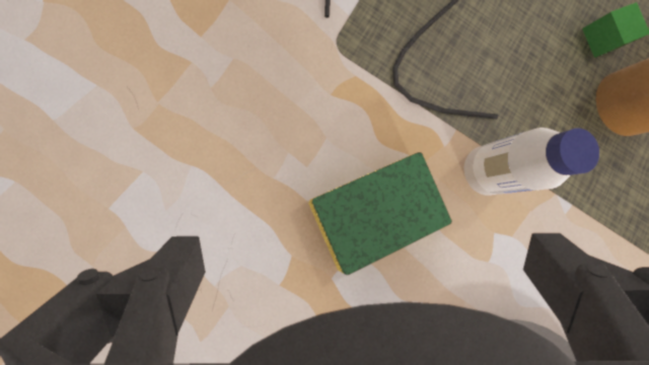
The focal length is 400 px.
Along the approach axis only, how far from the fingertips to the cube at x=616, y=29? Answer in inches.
11.6
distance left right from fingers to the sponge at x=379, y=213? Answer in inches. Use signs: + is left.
-1.2
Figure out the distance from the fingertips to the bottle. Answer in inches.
8.3
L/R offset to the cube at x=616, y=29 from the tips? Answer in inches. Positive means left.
-10.1
